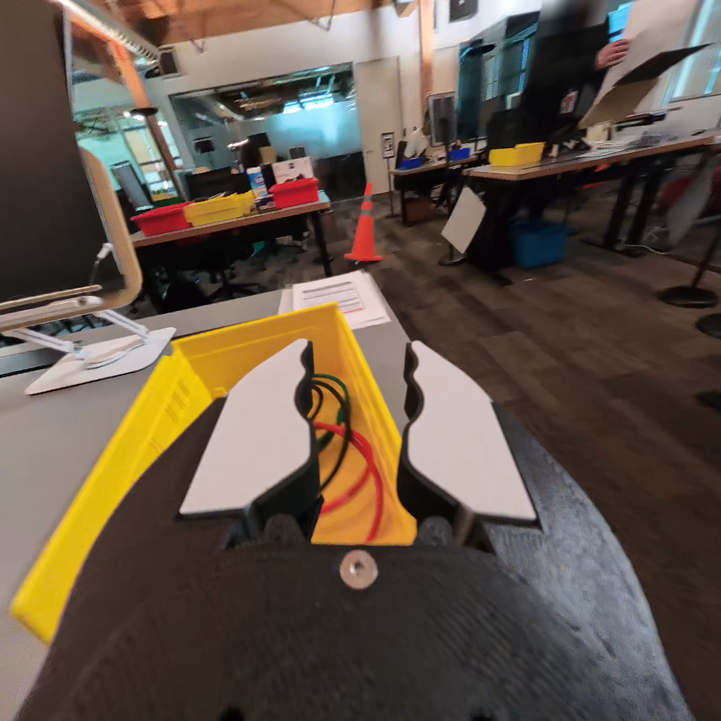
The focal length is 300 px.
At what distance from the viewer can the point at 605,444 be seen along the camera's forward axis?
1.06m

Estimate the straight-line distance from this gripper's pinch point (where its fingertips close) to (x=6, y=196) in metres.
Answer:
0.62

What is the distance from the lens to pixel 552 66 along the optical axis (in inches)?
75.52

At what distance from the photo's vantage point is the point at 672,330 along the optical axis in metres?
1.51

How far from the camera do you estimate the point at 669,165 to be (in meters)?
1.85

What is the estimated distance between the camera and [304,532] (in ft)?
0.77

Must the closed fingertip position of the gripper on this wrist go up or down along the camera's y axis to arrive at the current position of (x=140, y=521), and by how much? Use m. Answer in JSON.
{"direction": "down", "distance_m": 0.039}

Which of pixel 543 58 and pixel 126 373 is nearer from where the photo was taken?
pixel 126 373

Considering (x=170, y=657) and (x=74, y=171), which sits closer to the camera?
(x=170, y=657)

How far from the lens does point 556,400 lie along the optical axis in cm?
126.3

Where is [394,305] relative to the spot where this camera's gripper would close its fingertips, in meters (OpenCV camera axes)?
(0.253, -0.405, 2.103)

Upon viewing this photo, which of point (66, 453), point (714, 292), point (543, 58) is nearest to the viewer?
point (66, 453)

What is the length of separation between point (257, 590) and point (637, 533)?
1189 mm

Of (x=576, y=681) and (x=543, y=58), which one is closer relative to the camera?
(x=576, y=681)

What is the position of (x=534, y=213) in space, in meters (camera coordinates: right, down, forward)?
(1.465, -1.237, 2.552)

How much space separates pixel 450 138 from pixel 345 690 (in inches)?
119.62

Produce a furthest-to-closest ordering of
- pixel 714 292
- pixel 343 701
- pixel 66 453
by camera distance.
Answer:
pixel 714 292 > pixel 66 453 > pixel 343 701

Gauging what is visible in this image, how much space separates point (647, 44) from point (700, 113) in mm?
2516

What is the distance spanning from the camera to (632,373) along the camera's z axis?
4.305 ft

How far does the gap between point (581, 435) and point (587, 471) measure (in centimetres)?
15.8

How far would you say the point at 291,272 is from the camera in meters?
3.30

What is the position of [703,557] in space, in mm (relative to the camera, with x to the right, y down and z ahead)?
(870, 500, 767)

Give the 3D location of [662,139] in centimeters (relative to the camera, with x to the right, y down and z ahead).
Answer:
(179.9, -131.5, 180.4)

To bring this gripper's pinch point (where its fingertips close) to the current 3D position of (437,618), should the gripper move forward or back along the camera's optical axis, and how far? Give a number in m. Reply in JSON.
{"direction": "back", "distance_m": 0.100}

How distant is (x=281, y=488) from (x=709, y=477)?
1.42 meters

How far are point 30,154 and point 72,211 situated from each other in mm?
92

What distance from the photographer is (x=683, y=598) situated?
71.2 centimetres
